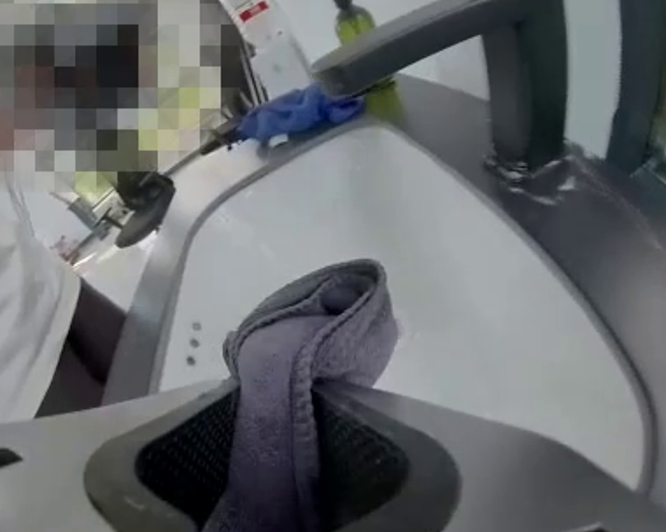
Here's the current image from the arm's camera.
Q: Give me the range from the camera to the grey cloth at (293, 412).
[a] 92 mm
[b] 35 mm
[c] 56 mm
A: a
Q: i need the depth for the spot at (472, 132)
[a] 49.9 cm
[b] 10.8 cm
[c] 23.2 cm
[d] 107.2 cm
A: c
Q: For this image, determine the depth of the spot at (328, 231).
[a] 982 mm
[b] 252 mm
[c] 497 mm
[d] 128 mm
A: b
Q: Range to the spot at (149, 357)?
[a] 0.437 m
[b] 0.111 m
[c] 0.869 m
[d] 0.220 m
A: d
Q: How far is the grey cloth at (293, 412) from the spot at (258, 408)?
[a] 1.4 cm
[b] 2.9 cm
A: a
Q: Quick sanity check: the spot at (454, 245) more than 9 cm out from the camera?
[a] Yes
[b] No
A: a
